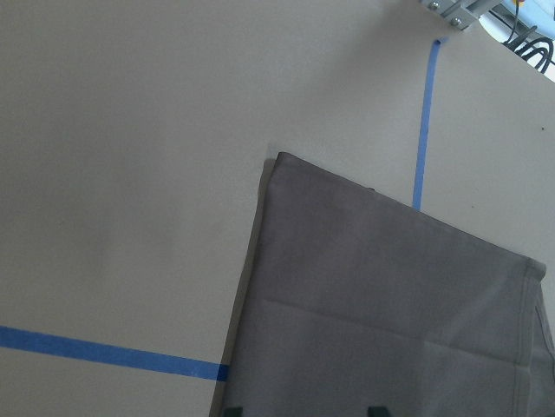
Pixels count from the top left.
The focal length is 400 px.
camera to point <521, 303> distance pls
40 cm
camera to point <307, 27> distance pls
34 cm
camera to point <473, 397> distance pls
35 cm
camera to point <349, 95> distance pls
35 cm
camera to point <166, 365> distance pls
24 cm
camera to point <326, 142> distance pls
33 cm
